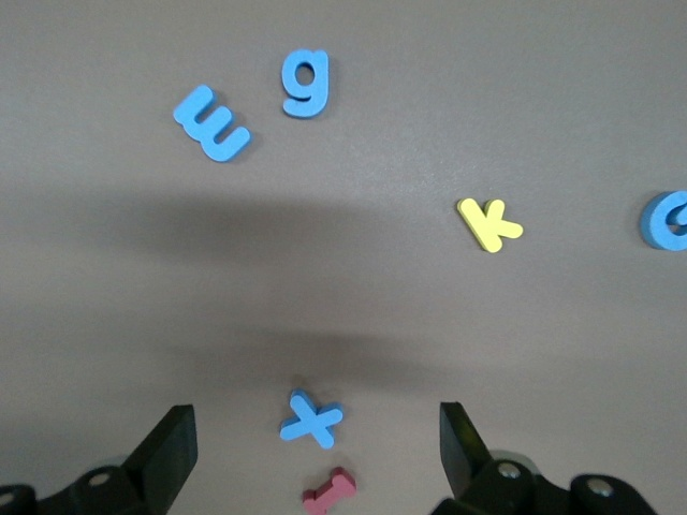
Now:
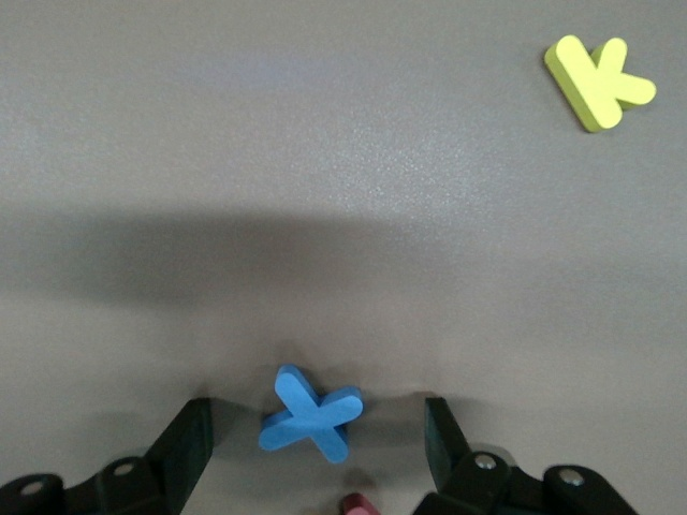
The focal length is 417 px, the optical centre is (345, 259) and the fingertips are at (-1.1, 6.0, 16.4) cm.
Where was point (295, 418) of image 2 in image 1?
[302, 421]
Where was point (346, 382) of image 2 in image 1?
[333, 399]
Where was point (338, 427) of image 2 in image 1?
[328, 427]
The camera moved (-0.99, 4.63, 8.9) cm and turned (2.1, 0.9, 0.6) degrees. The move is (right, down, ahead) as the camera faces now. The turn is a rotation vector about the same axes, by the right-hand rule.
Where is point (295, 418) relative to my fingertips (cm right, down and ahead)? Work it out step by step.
Same point in image 1: (302, 421)
Lens distortion: small
Without the rotation = (302, 421) rotated by (-2.1, -0.9, -0.6) degrees = (296, 440)
Shift in y = 440 - 418 = 22 px
Pixels from centre = 440 - 259 = 181 px
Depth = (focal length × move down - pixels from centre × move ahead) / shift = (417 × 4.63 - 181 × 8.9) / 22 = (1930.71 - 1610.9) / 22 = 319.81 / 22 = 14.5 cm
Right of the camera = (x - centre x) × depth / focal length = (295 - 345) × 14.5 / 417 = -1.7 cm
Down from the camera = (y - centre y) × depth / focal length = (418 - 259) × 14.5 / 417 = 5.5 cm
From the fingertips = (right, down, depth) - fingertips = (-1.7, 5.5, 14.5) - (-1.1, 6.0, 16.4) = (-0.6, -0.5, -1.9) cm
Is that point where the fingertips would close? yes
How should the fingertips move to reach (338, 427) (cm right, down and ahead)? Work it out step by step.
Same point in image 1: (328, 427)
Lens distortion: small
Without the rotation = (328, 427) rotated by (-2.1, -0.9, -0.6) degrees = (323, 445)
Shift in y = 445 - 427 = 18 px
Pixels from centre = 445 - 259 = 186 px
Depth = (focal length × move down - pixels from centre × move ahead) / shift = (417 × 4.63 - 186 × 8.9) / 18 = (1930.71 - 1655.4) / 18 = 275.31 / 18 = 15.3 cm
Right of the camera = (x - centre x) × depth / focal length = (338 - 345) × 15.3 / 417 = -0.3 cm
Down from the camera = (y - centre y) × depth / focal length = (427 - 259) × 15.3 / 417 = 6.2 cm
From the fingertips = (right, down, depth) - fingertips = (-0.3, 6.2, 15.3) - (-1.1, 6.0, 16.4) = (0.8, 0.2, -1.1) cm
Is that point where the fingertips would close? yes
